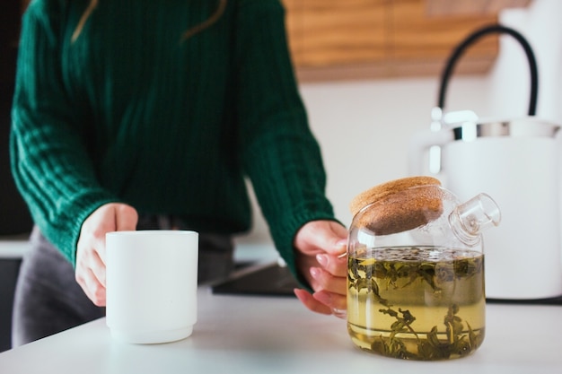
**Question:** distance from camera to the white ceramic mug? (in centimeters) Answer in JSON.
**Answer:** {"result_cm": 68.5}

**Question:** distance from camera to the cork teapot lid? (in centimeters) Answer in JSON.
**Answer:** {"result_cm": 66.6}

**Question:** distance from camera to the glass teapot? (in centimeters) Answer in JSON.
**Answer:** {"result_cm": 64.0}

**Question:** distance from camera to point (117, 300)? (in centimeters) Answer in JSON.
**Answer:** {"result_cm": 69.2}

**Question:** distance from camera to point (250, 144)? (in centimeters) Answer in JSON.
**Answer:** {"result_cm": 102.6}

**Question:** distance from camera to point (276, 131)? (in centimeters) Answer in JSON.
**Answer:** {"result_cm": 99.3}

